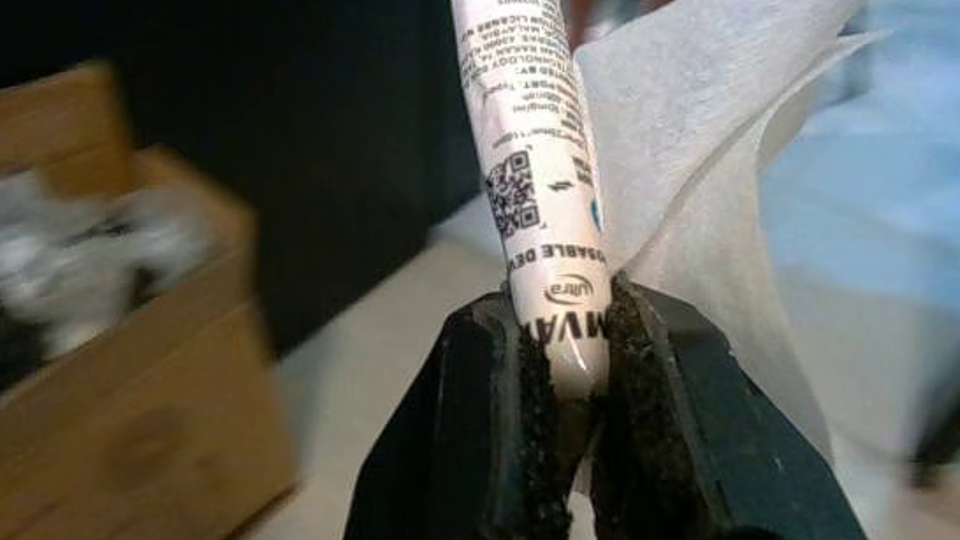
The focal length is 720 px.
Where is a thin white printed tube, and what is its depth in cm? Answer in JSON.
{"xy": [526, 115], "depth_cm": 10.0}
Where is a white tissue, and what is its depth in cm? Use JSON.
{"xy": [749, 97], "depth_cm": 11.3}
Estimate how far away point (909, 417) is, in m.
0.947
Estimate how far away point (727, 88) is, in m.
0.112
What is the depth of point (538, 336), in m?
0.086
